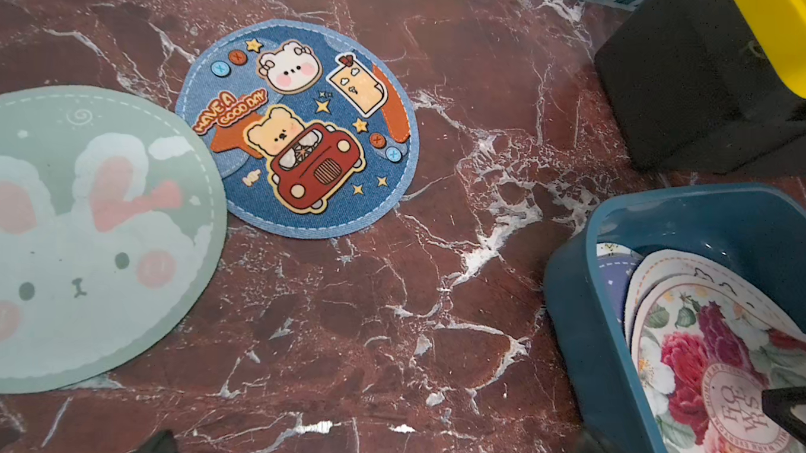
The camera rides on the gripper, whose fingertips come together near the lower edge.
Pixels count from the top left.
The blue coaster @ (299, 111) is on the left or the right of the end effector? It's left for the blue coaster @ (299, 111).
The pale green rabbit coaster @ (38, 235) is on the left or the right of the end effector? It's left for the pale green rabbit coaster @ (38, 235).
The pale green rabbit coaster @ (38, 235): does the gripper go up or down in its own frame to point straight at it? In the end effector's frame, pointing straight at the pale green rabbit coaster @ (38, 235) requires the gripper to move down.
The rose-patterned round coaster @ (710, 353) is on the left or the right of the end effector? It's right for the rose-patterned round coaster @ (710, 353).
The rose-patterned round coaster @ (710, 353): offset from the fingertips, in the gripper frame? The TCP reaches the rose-patterned round coaster @ (710, 353) after a tool-frame translation of 25.0 centimeters right, 13.1 centimeters down and 15.9 centimeters forward.
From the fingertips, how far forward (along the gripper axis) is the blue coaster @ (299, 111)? Roughly 24.8 centimeters ahead of the tips.
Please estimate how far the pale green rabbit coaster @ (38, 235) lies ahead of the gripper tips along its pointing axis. About 13.6 centimeters along the axis.
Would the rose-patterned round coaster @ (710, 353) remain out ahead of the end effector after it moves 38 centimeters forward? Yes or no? no
